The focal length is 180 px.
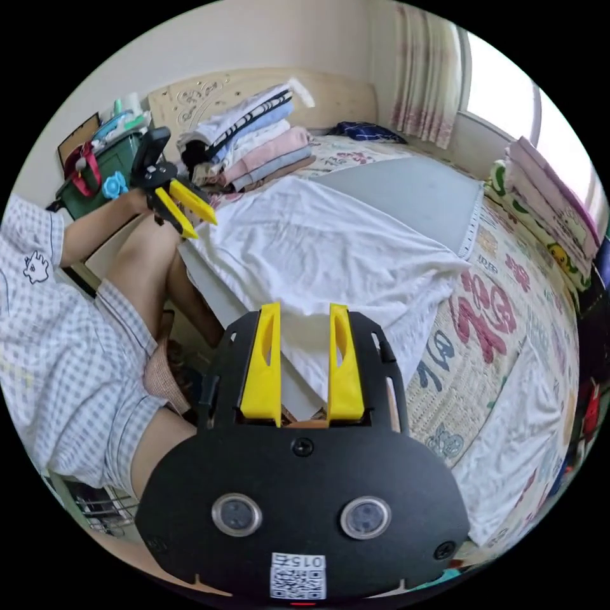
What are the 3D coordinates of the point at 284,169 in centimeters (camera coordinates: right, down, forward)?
(-6.9, -54.2, 57.0)

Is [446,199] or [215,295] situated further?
[446,199]

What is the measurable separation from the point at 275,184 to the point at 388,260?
0.401 metres

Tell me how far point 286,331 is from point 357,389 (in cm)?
19.2

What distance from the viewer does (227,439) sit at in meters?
0.045

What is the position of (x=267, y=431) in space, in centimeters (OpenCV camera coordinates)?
(-1.1, 3.8, 4.9)

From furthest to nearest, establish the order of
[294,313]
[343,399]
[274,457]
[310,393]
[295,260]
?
[295,260], [294,313], [310,393], [343,399], [274,457]

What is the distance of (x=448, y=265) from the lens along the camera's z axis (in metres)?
0.269

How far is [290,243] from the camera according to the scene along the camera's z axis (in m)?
0.339

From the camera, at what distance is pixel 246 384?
0.069 m

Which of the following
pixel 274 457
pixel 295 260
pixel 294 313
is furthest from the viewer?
pixel 295 260

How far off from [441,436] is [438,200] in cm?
70.2

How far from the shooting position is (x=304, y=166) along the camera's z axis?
0.625 metres

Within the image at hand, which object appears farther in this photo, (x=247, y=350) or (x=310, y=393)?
(x=310, y=393)

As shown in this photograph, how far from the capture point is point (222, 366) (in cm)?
7.5

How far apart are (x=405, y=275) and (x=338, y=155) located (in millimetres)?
831

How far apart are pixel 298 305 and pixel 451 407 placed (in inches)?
11.50

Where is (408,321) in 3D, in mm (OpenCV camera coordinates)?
(158, 17, 241)

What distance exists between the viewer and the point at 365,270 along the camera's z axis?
30.0cm

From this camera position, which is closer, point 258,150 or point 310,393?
point 310,393

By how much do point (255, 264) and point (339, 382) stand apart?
28.9 cm

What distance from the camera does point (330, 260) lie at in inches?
12.43

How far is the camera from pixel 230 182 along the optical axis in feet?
1.579
